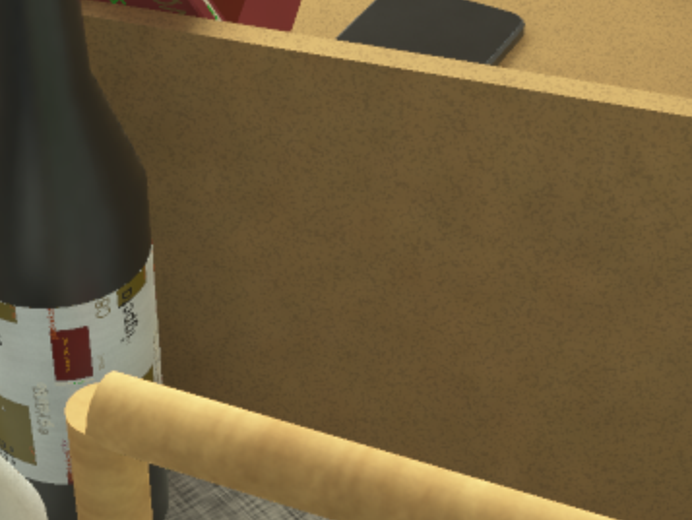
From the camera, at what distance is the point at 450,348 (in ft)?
1.932

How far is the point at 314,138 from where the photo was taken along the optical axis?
21.72 inches

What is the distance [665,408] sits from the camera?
57.8 centimetres

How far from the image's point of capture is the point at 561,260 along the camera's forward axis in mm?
554

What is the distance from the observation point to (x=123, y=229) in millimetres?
520

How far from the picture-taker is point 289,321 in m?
0.602

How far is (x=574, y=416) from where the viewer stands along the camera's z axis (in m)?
0.592

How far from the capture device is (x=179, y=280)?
0.605m
